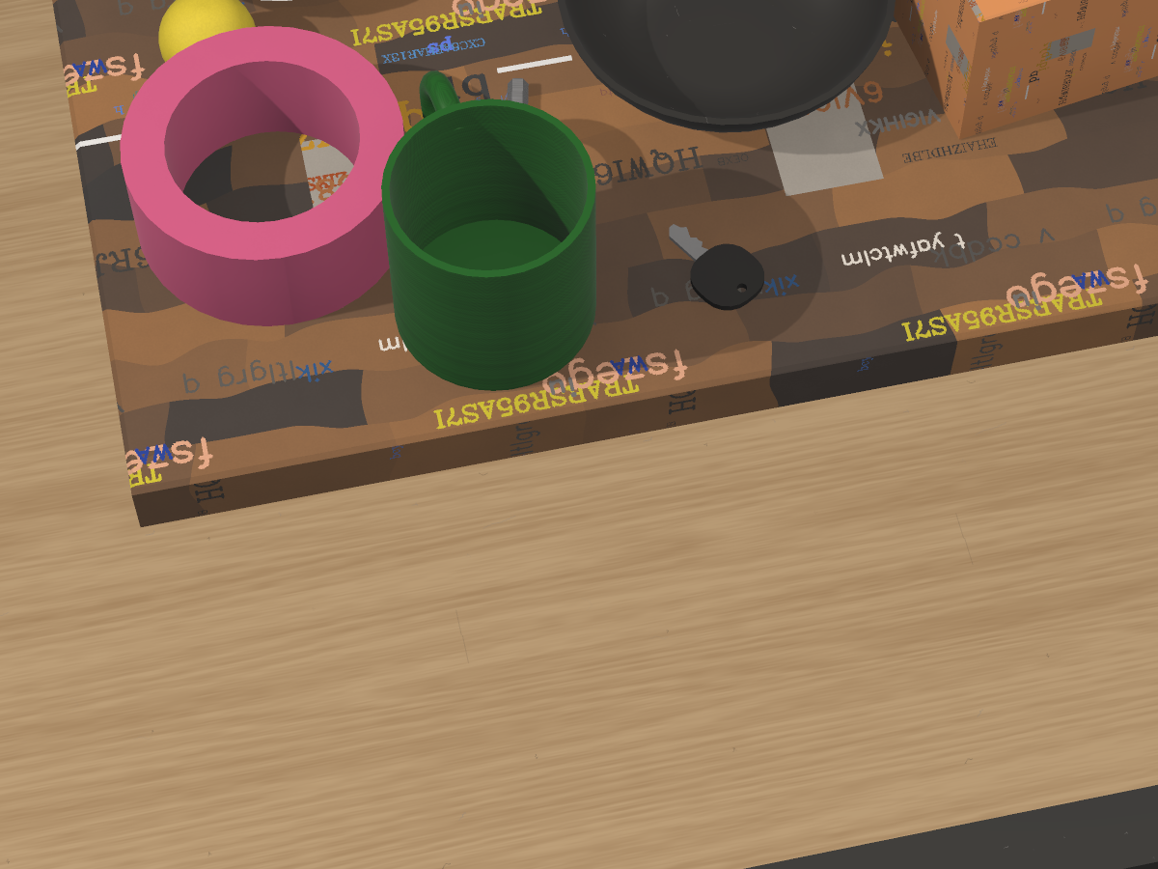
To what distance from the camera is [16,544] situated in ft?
7.234

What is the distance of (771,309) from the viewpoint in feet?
4.034

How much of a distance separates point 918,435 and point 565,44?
0.995m

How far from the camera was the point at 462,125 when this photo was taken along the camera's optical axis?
118.7cm

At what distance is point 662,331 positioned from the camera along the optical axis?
1.225 meters

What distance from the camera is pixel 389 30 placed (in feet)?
4.259

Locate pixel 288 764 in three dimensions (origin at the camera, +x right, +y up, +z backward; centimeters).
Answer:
(-19.7, -22.3, -212.0)

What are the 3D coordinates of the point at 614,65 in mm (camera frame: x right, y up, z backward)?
(14, 150, -1272)

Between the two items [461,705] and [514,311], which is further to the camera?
[461,705]

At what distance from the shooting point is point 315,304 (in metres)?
1.220

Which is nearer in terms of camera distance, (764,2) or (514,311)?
(514,311)

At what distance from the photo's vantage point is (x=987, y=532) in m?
2.204

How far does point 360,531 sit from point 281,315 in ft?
3.262

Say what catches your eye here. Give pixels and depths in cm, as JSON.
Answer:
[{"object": "key", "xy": [720, 271], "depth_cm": 123.5}]

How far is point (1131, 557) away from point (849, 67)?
39.37 inches

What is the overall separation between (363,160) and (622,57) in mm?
134

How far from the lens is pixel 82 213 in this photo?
2.342m

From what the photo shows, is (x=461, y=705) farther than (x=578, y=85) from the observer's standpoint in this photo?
Yes
